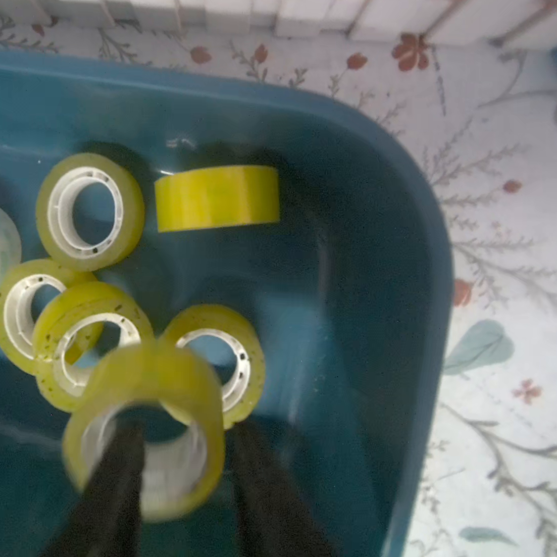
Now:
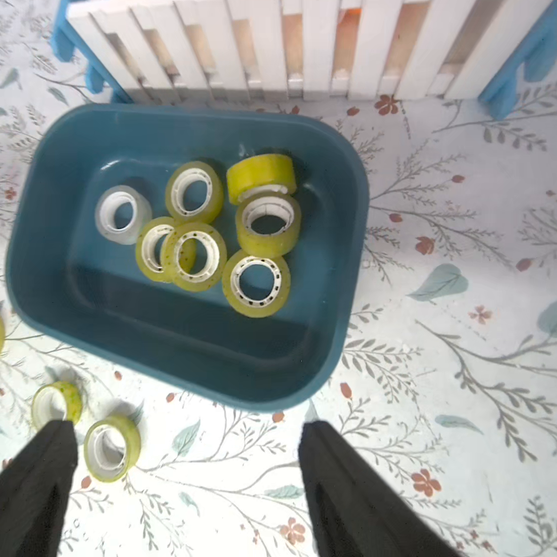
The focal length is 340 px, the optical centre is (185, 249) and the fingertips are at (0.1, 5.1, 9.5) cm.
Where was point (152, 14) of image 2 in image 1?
out of view
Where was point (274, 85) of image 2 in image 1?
[228, 3]
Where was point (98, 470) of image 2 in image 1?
out of view
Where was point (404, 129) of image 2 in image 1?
[437, 98]
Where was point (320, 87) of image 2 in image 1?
[312, 12]
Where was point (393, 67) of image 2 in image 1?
out of view
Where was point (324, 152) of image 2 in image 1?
[346, 163]
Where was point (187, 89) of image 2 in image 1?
out of view
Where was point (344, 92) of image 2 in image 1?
[347, 25]
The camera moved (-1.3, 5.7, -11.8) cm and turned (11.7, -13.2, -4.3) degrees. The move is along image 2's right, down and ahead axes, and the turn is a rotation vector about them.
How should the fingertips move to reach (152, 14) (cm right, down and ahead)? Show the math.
Same point in image 1: out of view, so can't triangulate
Depth by eye ≈ 22.1 cm
Right of the camera ≈ -2.2 cm
Down from the camera ≈ -14.2 cm
Offset = (right, down, depth) - fingertips = (-2.2, -14.2, 22.1) - (0.1, 5.1, 9.5) = (-2.3, -19.3, 12.6) cm
Between the fingers? no
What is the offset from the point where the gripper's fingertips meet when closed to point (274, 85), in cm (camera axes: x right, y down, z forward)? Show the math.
Same point in image 1: (228, 3)
Lens distortion: small
Without the rotation = (228, 3) rotated by (-11.7, 13.2, 4.3) degrees = (317, 92)
Disparity in x = 317 - 274 = 43 px
Pixels from centre = 317 - 185 = 132 px
Depth = (focal length × move right - pixels from centre × move ahead) / disparity = (340 × (-1.3) - 132 × (-11.8)) / 43 = (-442 - (-1557.6)) / 43 = 1115.6 / 43 = 25.9 cm
Right of the camera ≈ 6.8 cm
Down from the camera ≈ -11.7 cm
Offset = (right, down, depth) - fingertips = (6.8, -11.7, 25.9) - (0.1, 5.1, 9.5) = (6.7, -16.8, 16.4) cm
Between the fingers? no
